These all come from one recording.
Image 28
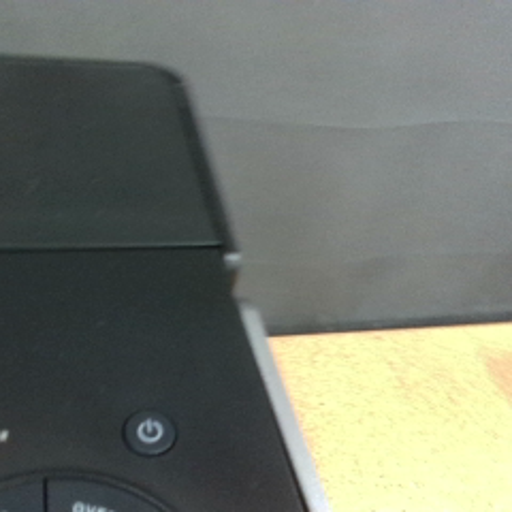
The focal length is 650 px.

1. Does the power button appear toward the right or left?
left
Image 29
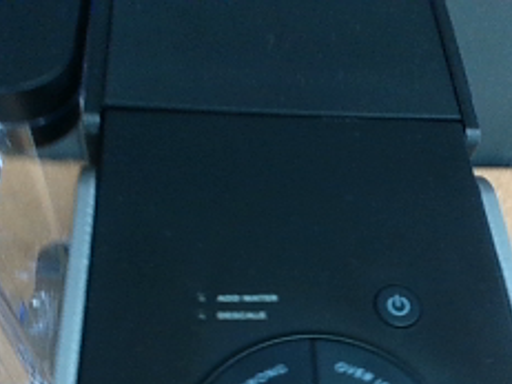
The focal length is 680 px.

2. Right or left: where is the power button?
right
